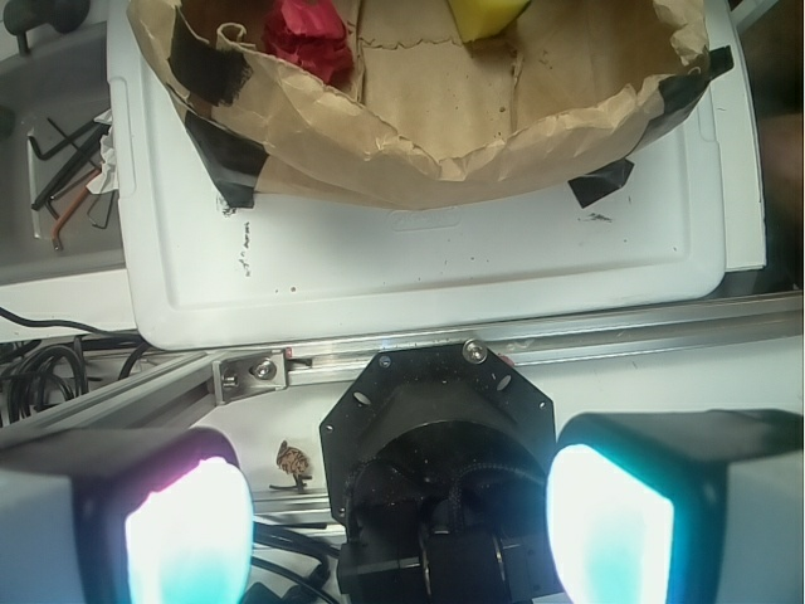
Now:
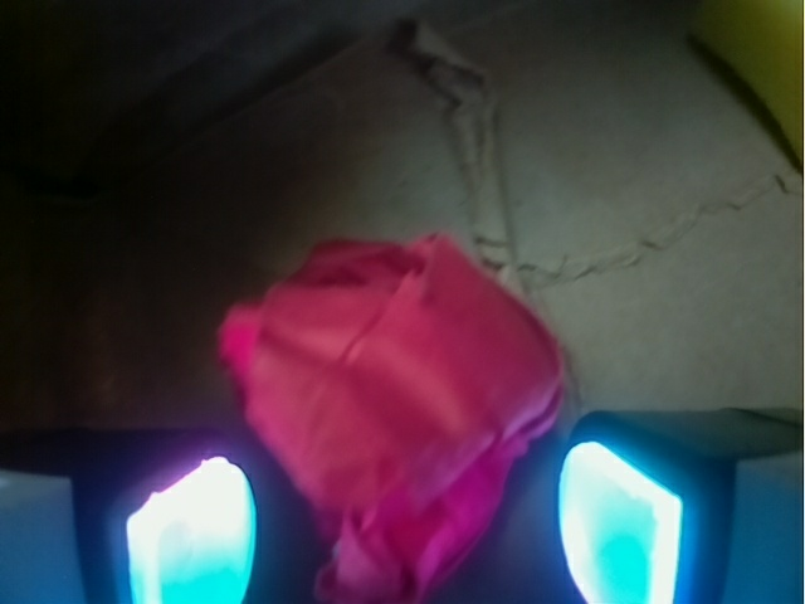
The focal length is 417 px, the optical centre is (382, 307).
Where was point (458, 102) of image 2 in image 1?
out of view
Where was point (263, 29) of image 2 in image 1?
out of view
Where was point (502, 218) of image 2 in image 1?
[356, 25]
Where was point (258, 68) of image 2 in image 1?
out of view
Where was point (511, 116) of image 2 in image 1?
out of view
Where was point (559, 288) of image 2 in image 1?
[365, 53]
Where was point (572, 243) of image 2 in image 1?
[375, 42]
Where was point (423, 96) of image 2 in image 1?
out of view
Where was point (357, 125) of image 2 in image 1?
out of view
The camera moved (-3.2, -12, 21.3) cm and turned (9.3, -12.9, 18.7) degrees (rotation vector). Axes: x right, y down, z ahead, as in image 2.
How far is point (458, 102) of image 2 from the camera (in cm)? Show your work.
In image 1: out of view, so can't triangulate
Estimated depth ≈ 9.3 cm
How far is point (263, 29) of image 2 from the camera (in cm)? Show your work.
In image 1: out of view, so can't triangulate
Estimated depth ≈ 9.0 cm
